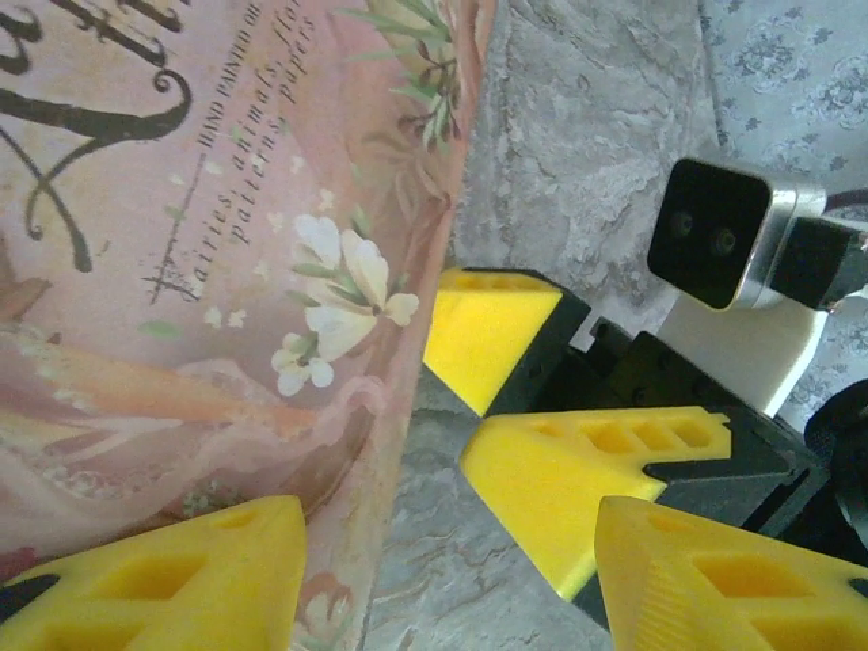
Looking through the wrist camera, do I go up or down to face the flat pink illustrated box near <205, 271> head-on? up
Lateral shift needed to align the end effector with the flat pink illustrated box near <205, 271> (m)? 0.041 to the left
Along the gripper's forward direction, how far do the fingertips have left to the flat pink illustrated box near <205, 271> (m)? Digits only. 0.014
